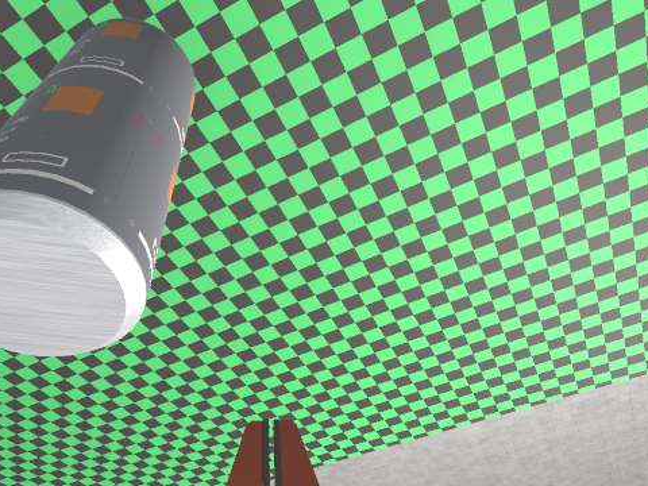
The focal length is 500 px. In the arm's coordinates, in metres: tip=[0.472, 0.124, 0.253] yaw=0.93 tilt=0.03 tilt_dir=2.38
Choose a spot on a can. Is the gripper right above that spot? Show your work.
Can: at (66, 200)
Where the gripper would land: (264, 119)
Gap right in the picture ≈ -0.043 m
Gap up in the picture ≈ 0.043 m (as if seen from straight overhead; perspective puts the point's pixel below the landing spot)
Picture right, in the arm's axes = (cos(yaw), sin(yaw)) = (cos(0.93), sin(0.93)) = (0.598, 0.802)
Picture up, in the arm's axes = (-sin(yaw), cos(yaw)) = (-0.802, 0.598)
Move = gap right × picture right + gap up × picture up = -0.043 × (0.598, 0.802) + 0.043 × (-0.802, 0.598) = (-0.060, -0.009) m
New position = tip + move = (0.472, 0.124) + (-0.060, -0.009) = (0.412, 0.115) m
Distance to move = √((-0.060)² + (-0.009)²) = 0.061 m
Lined up (within 0.02 m)? 0.061 ≥ 0.02, so no
